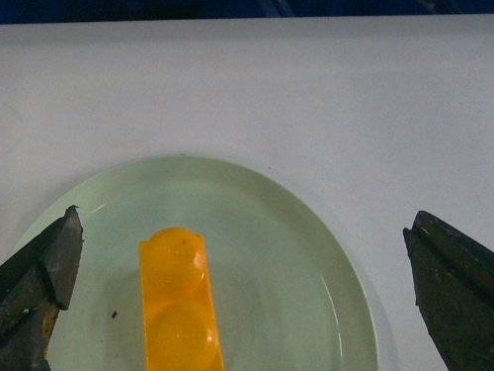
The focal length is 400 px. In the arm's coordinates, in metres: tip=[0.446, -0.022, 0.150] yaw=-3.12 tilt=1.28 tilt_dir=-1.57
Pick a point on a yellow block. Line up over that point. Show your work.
Yellow block: at (179, 302)
Going straight down, the gripper lands at: (225, 331)
Error right in the picture ~ -0.018 m
Error up in the picture ~ 0.009 m
Picture right, in the arm's axes = (cos(yaw), sin(yaw)) = (cos(-3.12), sin(-3.12)) = (-1.000, -0.022)
Picture up, in the arm's axes = (-sin(yaw), cos(yaw)) = (0.022, -1.000)
Move = error right * picture right + error up * picture up = -0.018 * (-1.000, -0.022) + 0.009 * (0.022, -1.000) = (0.018, -0.009) m
Goal = tip + move = (0.446, -0.022) + (0.018, -0.009) = (0.464, -0.031) m
Distance to move = sqrt(0.018**2 + (-0.009)**2) = 0.02012 m
Lined up before moving (within 0.02 m)? 0.02012 >= 0.02, so no
